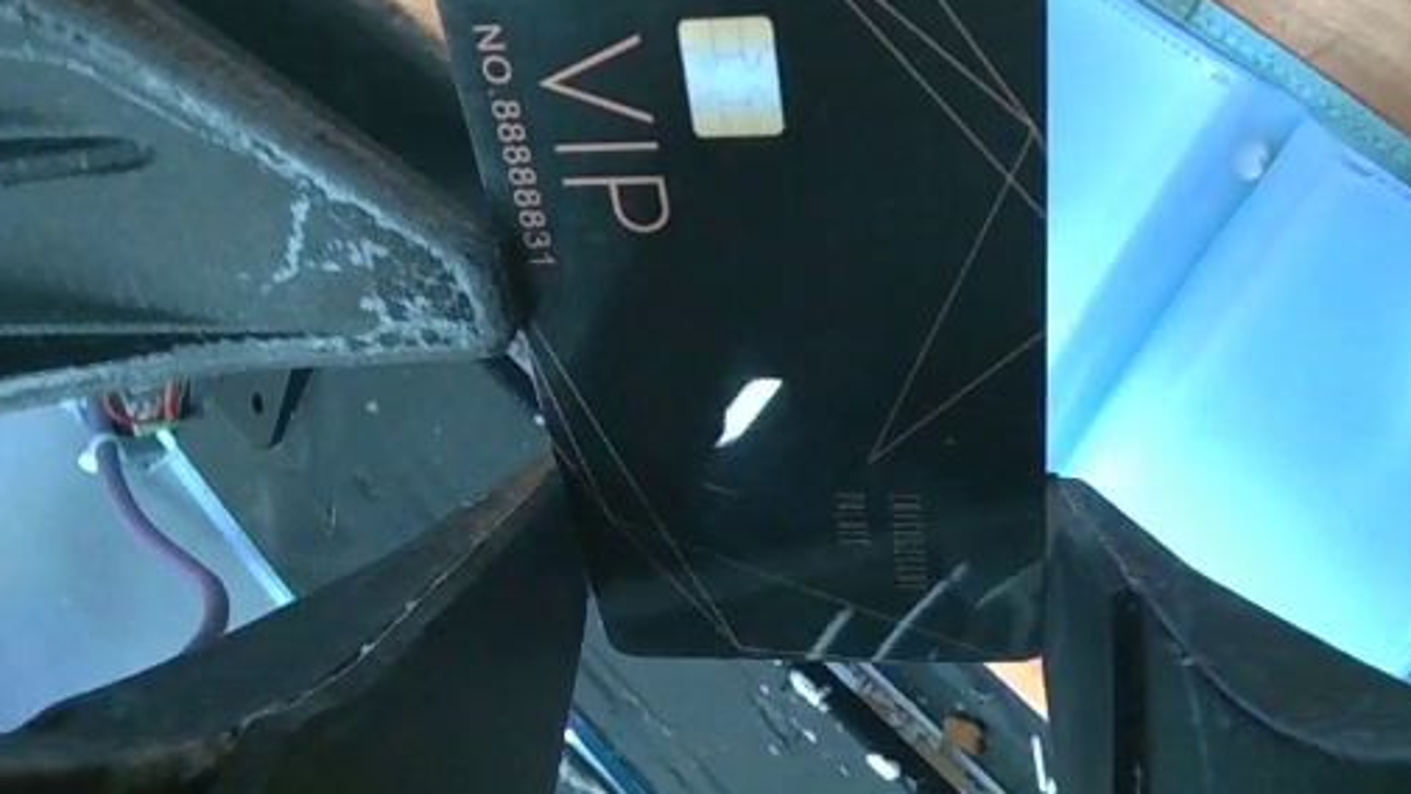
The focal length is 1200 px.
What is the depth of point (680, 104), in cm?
10.6
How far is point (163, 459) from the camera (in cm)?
40.7
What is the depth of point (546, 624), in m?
0.122
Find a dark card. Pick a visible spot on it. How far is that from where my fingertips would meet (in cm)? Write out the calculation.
Where the fingertips would meet: at (811, 491), depth ≈ 14.9 cm
Dark card: at (761, 116), depth ≈ 10.6 cm
Forward = object depth − fingertip depth = 10.6 − 14.9 = -4.3 cm
Right of the fingertips ≈ -0.3 cm
Down from the fingertips ≈ -3.8 cm
Distance = √(forward² + right² + down²) = √((-4.3)² + (-0.3)² + (-3.8)²) = 5.7 cm
